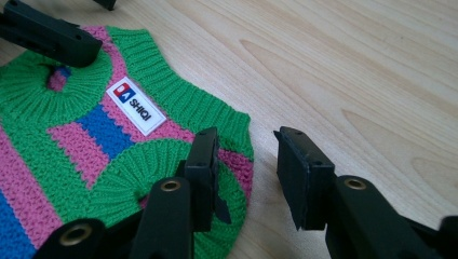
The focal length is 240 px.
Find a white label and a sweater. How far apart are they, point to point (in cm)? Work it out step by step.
White label: pixel (134, 108), depth ≈ 12.4 cm
Sweater: pixel (81, 134), depth ≈ 12.0 cm
Offset across the image ≈ 3.0 cm
Depth offset = 12.4 - 12.0 = 0.4 cm
Total distance = √(offset across the image² + depth offset²) = √(3.0² + 0.4²) = 3.0 cm
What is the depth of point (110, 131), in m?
0.120
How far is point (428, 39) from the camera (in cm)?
14.5
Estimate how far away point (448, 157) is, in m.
0.113
